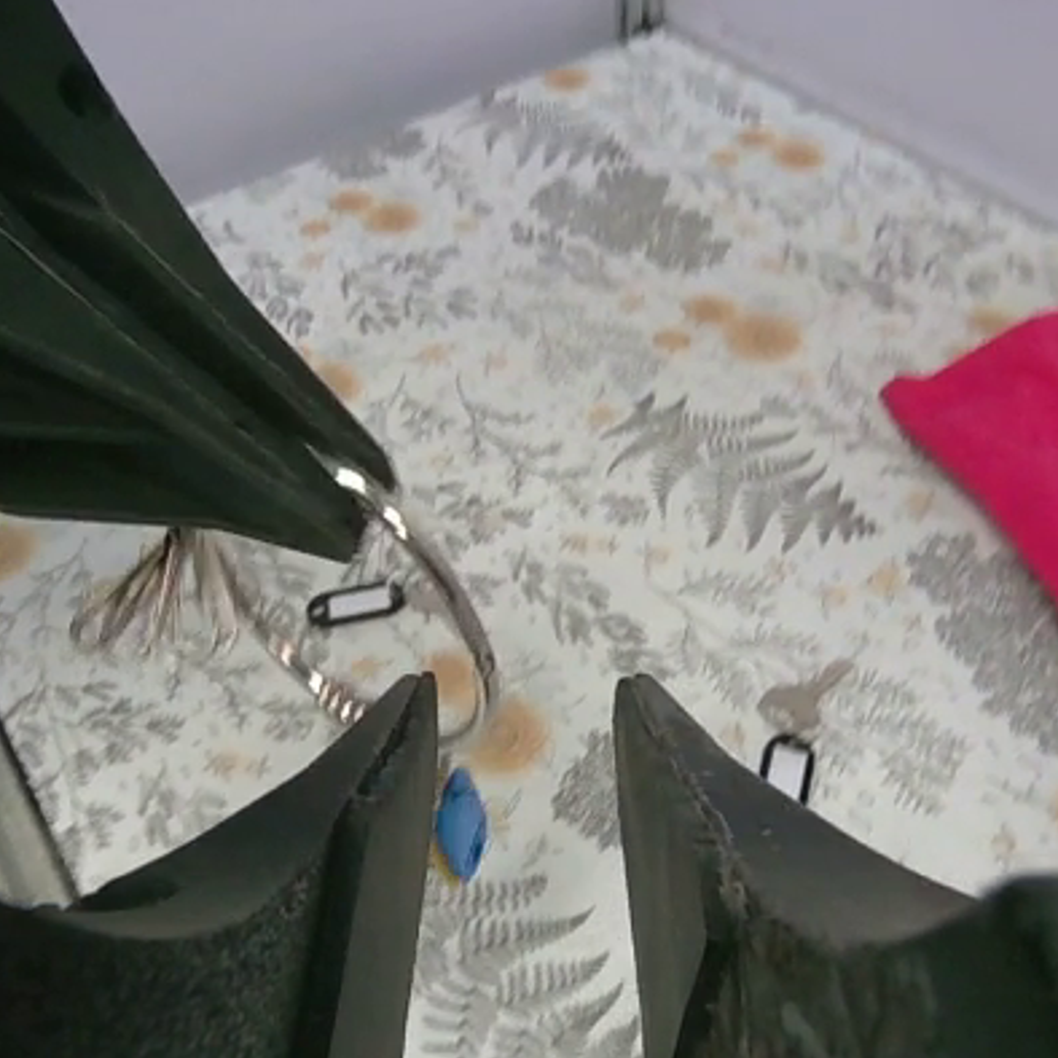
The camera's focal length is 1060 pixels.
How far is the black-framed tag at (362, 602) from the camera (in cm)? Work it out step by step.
True size ≈ 4.8 cm
Opposite edges: (306, 613), (404, 595)
Size in the image = √((404 − 306)² + (613 − 595)²) = 100 px
Distance from the camera = focal length × true size ÷ size in the image = 1060 × 4.8 ÷ 100 = 50.9 cm
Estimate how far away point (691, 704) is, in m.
0.474
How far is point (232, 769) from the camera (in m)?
0.461
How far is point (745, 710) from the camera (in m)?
0.471
